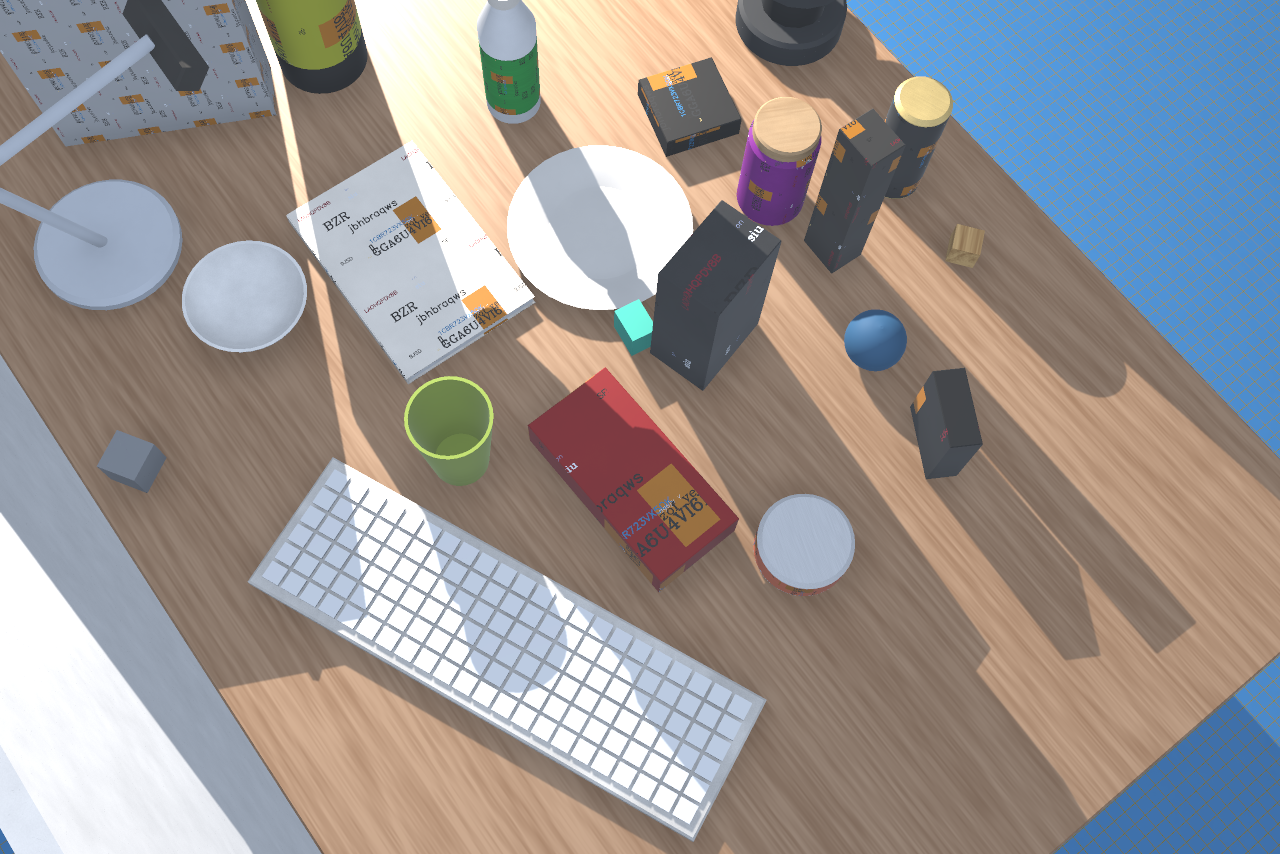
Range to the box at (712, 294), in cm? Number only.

105.7

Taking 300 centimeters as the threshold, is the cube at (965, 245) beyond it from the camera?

No

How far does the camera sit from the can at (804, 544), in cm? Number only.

112.1

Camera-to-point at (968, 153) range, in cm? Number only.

130.4

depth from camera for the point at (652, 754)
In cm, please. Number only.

107.3

